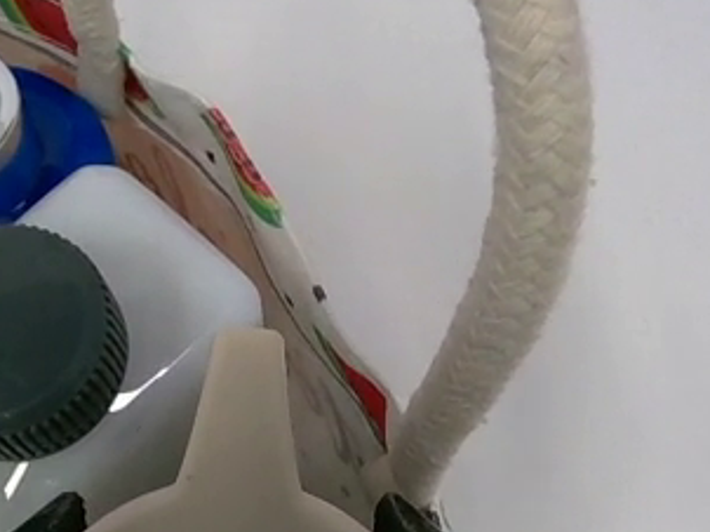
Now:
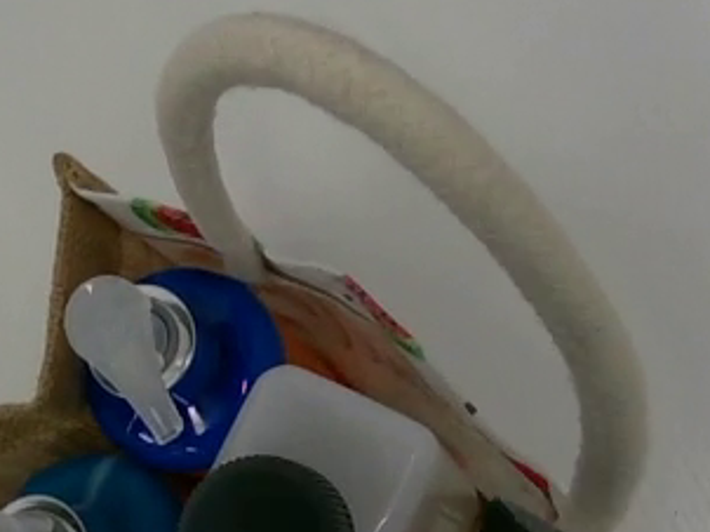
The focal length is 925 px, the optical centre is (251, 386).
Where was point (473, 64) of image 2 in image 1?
[402, 44]
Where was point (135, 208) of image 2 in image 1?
out of view
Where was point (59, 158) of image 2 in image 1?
out of view
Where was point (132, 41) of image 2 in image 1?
out of view
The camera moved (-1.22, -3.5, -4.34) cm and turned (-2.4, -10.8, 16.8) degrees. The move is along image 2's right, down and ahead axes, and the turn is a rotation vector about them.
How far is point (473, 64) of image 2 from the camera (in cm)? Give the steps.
Match in image 1: (402, 44)
Lens distortion: small
Corrected for the turn = (402, 44) rotated by (2.4, 10.8, -16.8) degrees = (471, -72)
Shift in y = -72 - 64 = -136 px
Pixels from centre = -72 - 386 = -458 px
Depth = (focal length * move down - pixels from centre * move ahead) / shift = (925 * (-3.5) - (-458) * (-4.34)) / (-136) = (-3237.5 - 1987.72) / (-136) = -5225.22 / (-136) = 38.4 cm
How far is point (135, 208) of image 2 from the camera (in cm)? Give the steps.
Match in image 1: out of view, so can't triangulate
Depth ≈ 24.3 cm
